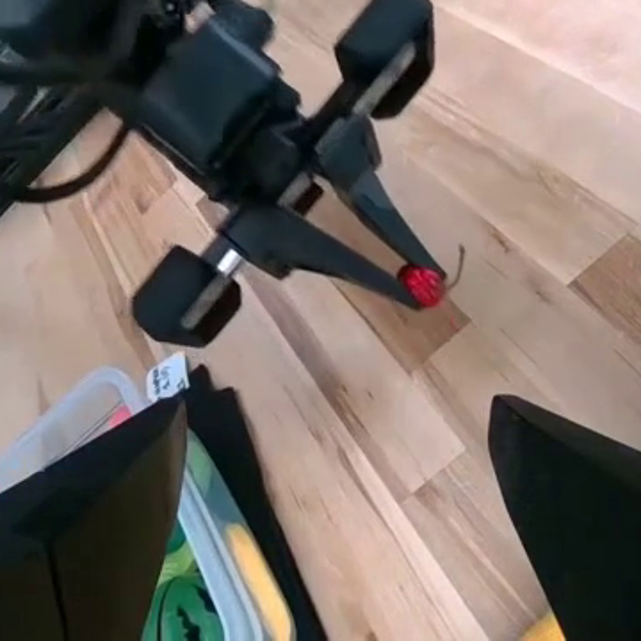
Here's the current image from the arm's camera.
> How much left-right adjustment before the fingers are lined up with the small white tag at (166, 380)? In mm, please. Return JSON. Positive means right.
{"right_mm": -95}
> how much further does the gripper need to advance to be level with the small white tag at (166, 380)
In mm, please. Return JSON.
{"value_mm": 252}
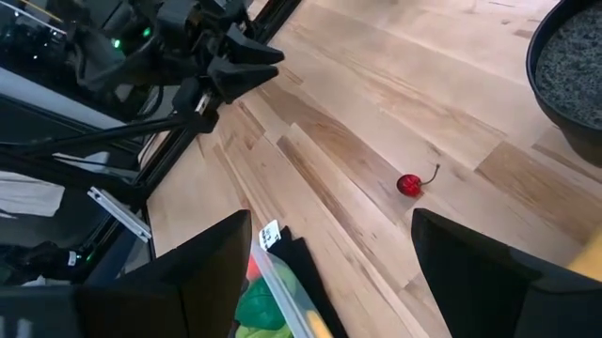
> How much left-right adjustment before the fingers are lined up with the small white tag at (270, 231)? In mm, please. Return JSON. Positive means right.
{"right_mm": -60}
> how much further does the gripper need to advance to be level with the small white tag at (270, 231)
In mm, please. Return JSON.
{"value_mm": 249}
